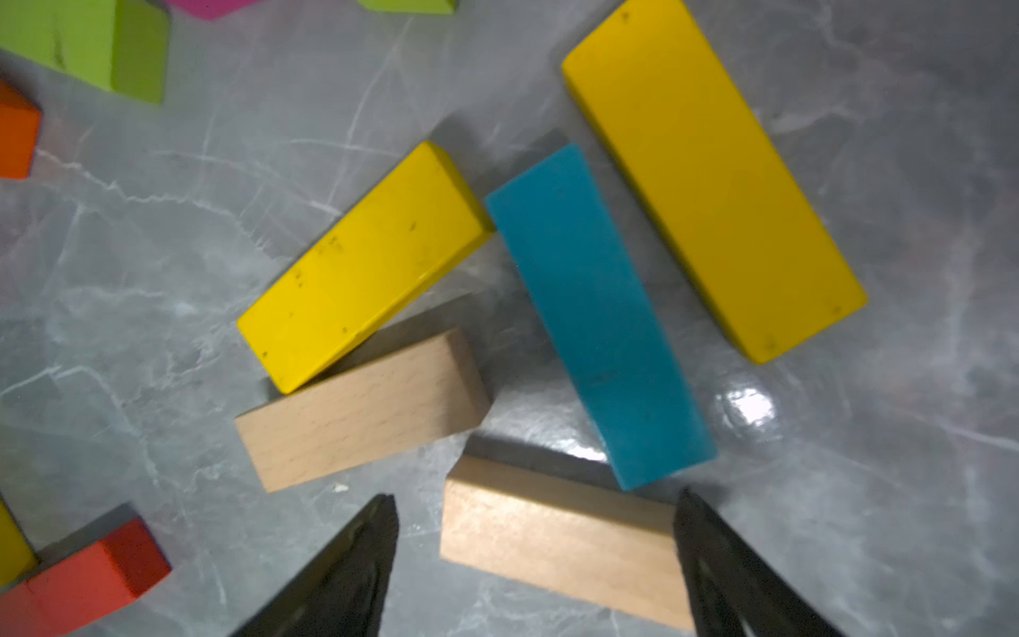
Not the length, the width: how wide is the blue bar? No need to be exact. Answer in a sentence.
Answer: To grasp the blue bar, the gripper must open about 28 millimeters.
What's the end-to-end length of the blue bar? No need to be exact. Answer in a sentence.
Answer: The real-world length of the blue bar comes to approximately 88 millimeters.
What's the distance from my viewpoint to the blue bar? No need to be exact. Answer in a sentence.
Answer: The blue bar appears at a camera distance of 98 millimeters.
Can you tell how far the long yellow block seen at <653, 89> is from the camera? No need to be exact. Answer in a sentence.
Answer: Judging by eye, the long yellow block seen at <653, 89> is 89 millimeters from the camera.
